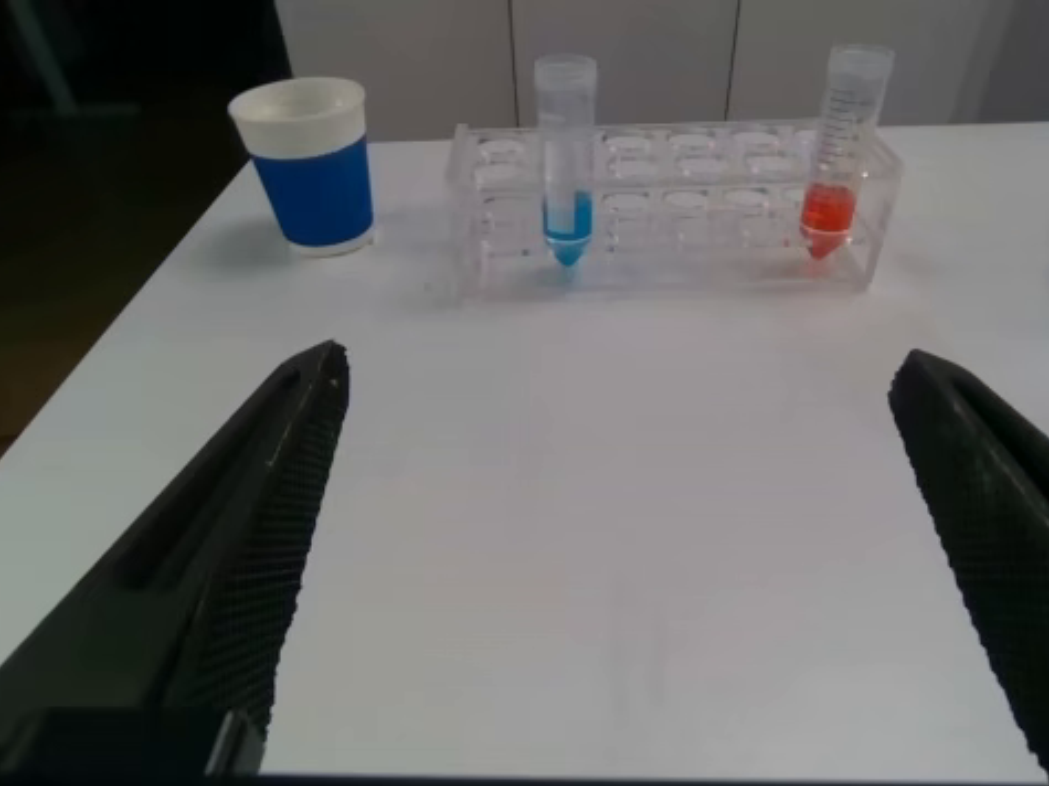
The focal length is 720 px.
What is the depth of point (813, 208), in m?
0.395
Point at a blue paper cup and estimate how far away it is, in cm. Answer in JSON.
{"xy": [308, 140], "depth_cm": 40.4}
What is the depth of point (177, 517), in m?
0.081
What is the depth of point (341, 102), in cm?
44.0
